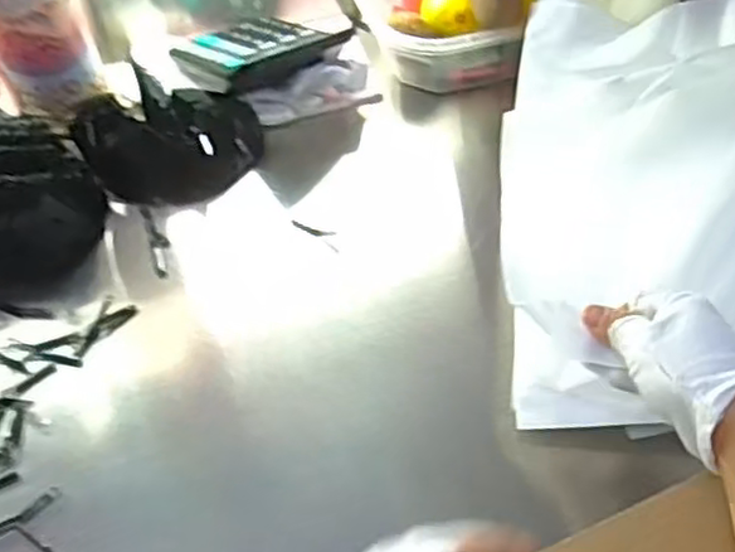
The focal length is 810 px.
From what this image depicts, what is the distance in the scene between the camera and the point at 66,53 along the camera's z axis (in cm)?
73.6

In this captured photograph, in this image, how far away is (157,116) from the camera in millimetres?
723

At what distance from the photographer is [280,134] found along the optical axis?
0.790 metres

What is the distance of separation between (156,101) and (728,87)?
1.506ft

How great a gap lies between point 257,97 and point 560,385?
38.9cm

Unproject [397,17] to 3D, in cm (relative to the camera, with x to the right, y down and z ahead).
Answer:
(3.6, -23.6, 78.0)

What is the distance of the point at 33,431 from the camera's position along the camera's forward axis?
0.591 metres

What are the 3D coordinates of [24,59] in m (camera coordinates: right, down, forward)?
(-0.256, -0.164, 0.722)

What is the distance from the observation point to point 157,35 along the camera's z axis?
81.7 cm

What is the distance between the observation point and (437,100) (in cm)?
80.9

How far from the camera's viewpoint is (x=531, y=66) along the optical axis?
72.2cm

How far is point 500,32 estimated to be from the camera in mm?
744

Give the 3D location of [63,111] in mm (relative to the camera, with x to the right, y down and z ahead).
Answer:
(-241, -133, 761)

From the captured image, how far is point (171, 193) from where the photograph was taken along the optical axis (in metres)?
0.757

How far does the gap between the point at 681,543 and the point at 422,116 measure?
0.532 meters
